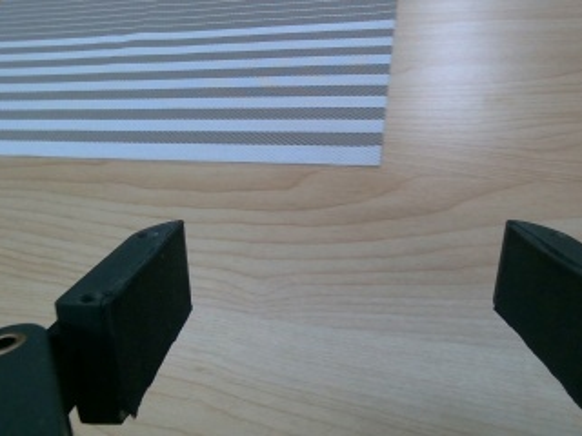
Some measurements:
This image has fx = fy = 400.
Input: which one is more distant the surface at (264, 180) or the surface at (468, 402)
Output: The surface at (264, 180).
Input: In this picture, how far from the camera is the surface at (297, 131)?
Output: 23.9 centimeters.
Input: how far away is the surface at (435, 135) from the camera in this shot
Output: 21.6 centimeters.
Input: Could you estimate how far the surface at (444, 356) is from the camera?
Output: 14.9 centimeters.
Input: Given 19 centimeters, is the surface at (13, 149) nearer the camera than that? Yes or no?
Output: No.
